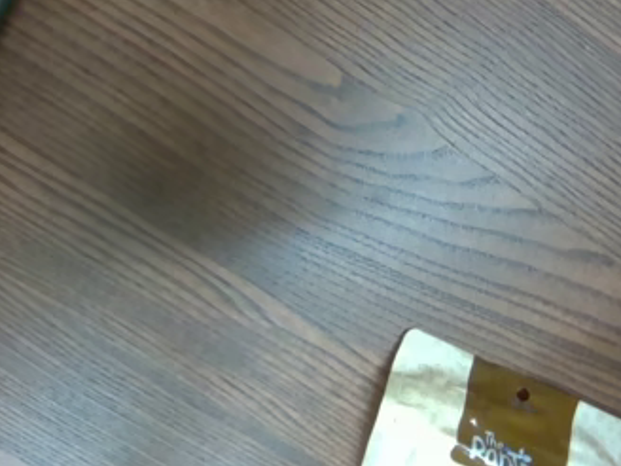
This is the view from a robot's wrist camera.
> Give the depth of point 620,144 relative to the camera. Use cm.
34.3 cm.
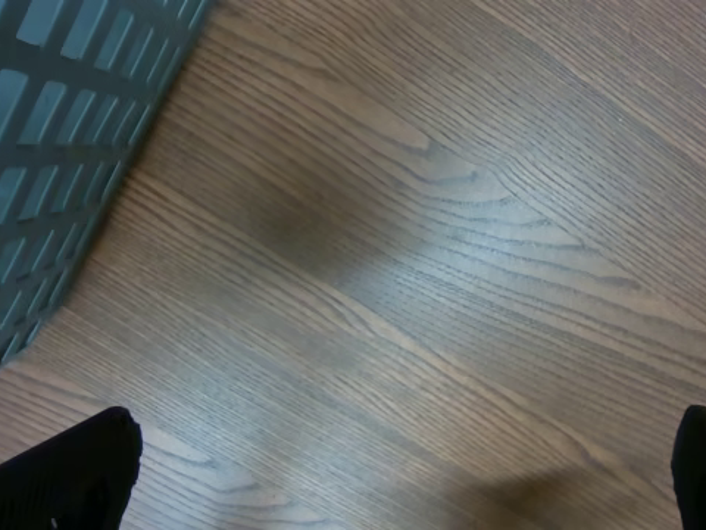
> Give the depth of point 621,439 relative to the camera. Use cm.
35.5 cm.
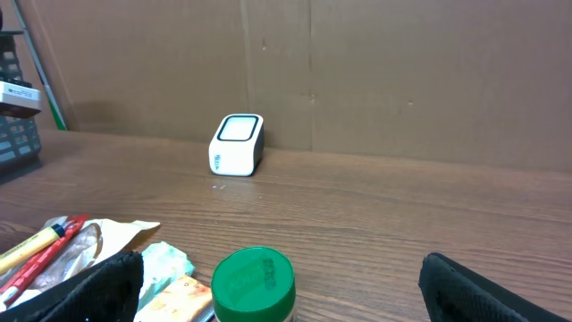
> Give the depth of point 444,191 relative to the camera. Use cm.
47.3 cm.
